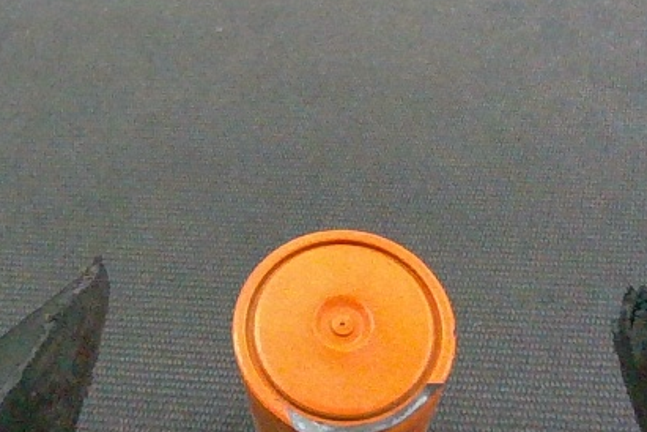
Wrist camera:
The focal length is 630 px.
<question>What would you say the width of the orange cap is?
A: 134 mm
B: 235 mm
C: 76 mm
D: 43 mm</question>
<answer>D</answer>
<question>What's the range from the camera to the orange cap?
A: 189 mm
B: 124 mm</question>
<answer>B</answer>
